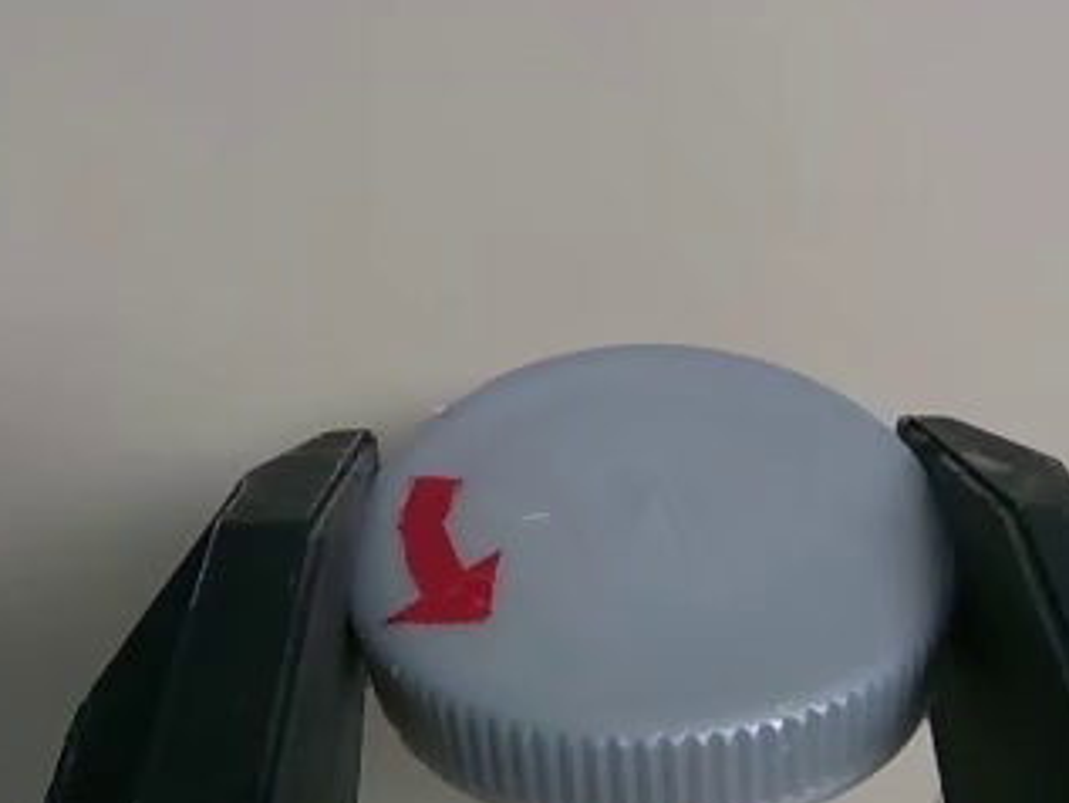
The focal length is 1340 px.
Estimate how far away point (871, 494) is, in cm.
11.0
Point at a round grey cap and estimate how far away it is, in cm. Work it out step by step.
Pixel: (652, 568)
Endpoints: (352, 588), (949, 588)
Apparent span = 949 - 352 = 597 px
Actual span ≈ 4.7 cm
Distance from the camera = focal length · actual span / apparent span = 1340 · 4.7 / 597 = 10.5 cm
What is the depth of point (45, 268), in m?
0.20
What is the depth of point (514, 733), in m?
0.09
